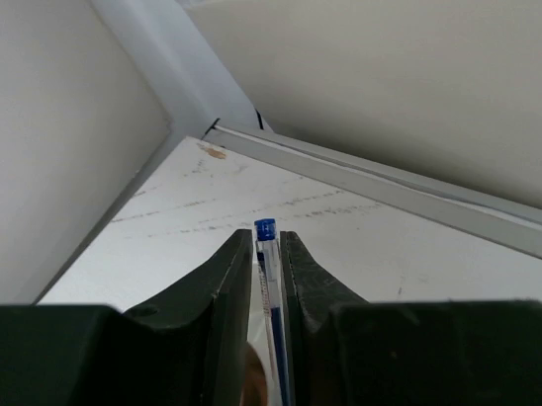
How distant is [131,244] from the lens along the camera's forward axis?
389 mm

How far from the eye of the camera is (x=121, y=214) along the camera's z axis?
16.47 inches

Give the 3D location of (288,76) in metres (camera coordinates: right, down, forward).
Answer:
(0.017, -0.125, 0.381)

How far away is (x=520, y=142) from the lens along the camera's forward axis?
257mm

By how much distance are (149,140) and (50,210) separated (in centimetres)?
15.3

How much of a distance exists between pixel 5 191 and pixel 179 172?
0.578 feet

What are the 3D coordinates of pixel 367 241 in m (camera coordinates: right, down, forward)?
(0.076, 0.031, 0.306)

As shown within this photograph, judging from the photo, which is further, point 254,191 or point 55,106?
point 55,106

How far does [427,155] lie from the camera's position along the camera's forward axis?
1.110 feet

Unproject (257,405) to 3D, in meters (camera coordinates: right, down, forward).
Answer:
(-0.005, 0.078, 0.149)

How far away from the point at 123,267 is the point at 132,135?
20.2 cm

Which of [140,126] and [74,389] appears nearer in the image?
[74,389]

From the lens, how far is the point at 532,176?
27.7 cm

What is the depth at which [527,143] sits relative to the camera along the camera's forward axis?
254 mm

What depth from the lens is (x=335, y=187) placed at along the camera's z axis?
0.357 metres

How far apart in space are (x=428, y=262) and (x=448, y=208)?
0.057 m

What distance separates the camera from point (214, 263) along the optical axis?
107 mm

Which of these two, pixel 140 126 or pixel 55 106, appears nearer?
pixel 55 106

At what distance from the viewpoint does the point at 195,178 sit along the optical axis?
1.351 ft

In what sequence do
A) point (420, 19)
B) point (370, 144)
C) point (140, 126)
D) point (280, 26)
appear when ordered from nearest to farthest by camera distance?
1. point (420, 19)
2. point (280, 26)
3. point (370, 144)
4. point (140, 126)

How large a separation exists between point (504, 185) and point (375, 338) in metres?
0.327

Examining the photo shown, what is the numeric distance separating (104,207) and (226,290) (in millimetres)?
453

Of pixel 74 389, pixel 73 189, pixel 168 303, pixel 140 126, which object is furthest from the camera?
pixel 140 126
